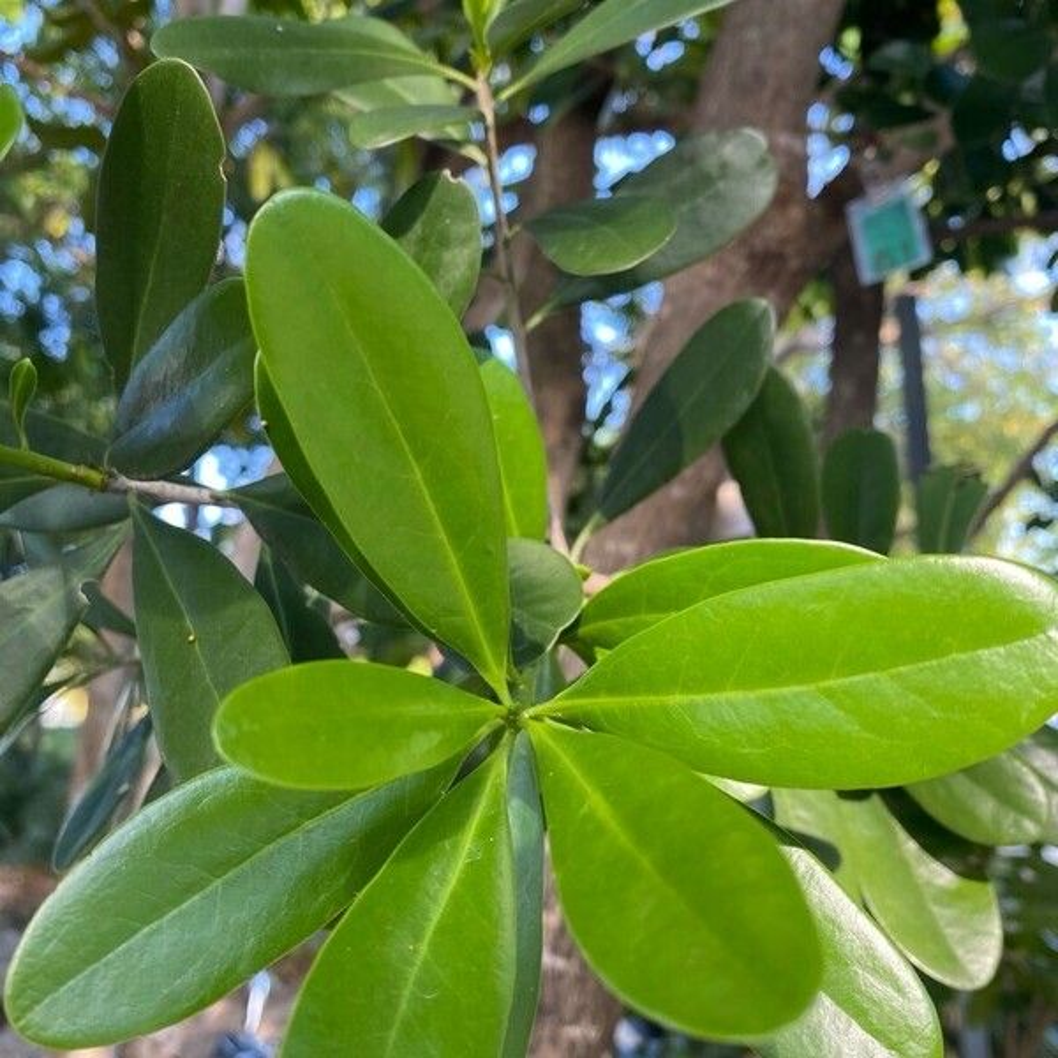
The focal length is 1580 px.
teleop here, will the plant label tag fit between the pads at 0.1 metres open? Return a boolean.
True

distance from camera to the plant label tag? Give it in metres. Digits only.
1.49

